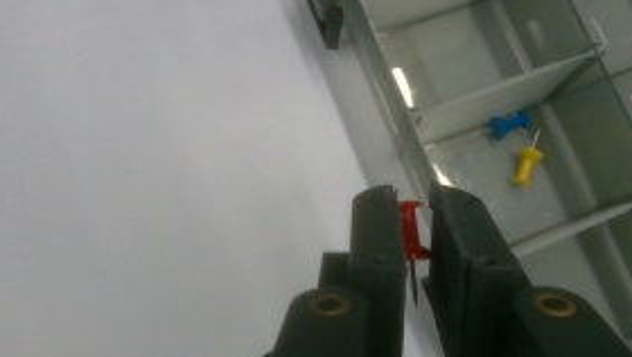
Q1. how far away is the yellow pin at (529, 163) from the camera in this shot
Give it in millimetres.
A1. Approximately 172 millimetres

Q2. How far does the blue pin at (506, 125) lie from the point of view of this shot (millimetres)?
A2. Approximately 175 millimetres

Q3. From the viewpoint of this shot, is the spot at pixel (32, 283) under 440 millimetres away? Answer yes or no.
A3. Yes

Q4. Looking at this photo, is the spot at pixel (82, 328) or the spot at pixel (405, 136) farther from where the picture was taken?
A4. The spot at pixel (82, 328)

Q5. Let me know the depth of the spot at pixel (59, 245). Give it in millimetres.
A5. Approximately 182 millimetres

